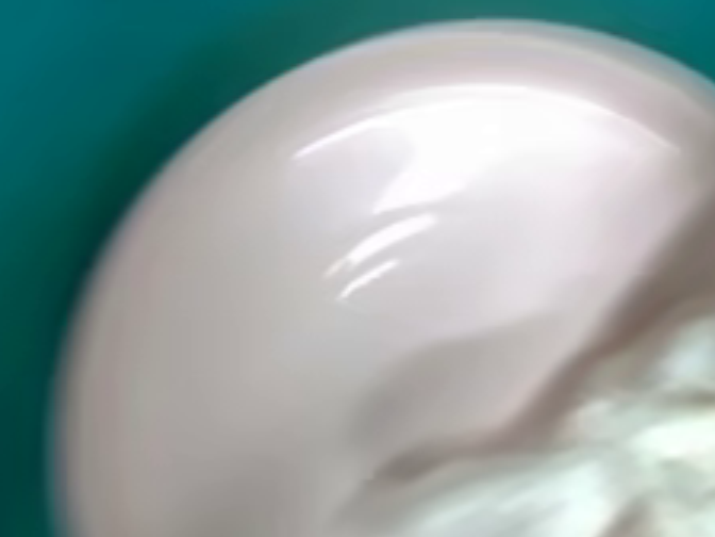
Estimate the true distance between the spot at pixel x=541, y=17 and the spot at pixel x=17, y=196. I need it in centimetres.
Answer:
The spot at pixel x=541, y=17 and the spot at pixel x=17, y=196 sit about 12.9 centimetres from each other.
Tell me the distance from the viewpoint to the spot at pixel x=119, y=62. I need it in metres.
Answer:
The spot at pixel x=119, y=62 sits 0.241 metres from the camera.
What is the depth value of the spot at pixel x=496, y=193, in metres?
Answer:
The spot at pixel x=496, y=193 is at a depth of 0.244 metres.
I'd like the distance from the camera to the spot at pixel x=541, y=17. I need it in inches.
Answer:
Relative to the camera, the spot at pixel x=541, y=17 sits at a depth of 9.8 inches.
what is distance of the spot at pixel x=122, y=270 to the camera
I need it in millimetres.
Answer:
The distance from the camera to the spot at pixel x=122, y=270 is 228 millimetres.
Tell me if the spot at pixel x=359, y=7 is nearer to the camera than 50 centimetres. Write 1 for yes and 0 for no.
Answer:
1
